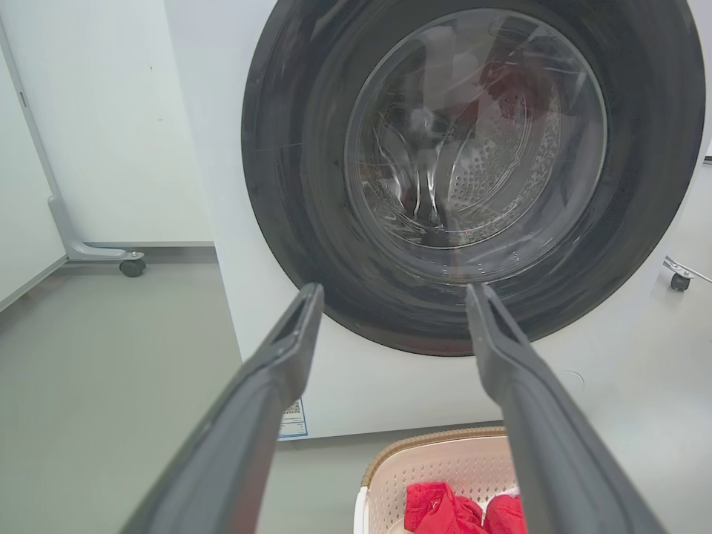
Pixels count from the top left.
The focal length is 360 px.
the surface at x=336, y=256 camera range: 42.2 cm
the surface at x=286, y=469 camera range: 53.8 cm
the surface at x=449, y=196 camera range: 44.5 cm
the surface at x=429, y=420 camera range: 56.6 cm
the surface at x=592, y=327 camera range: 48.9 cm
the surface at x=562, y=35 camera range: 32.4 cm
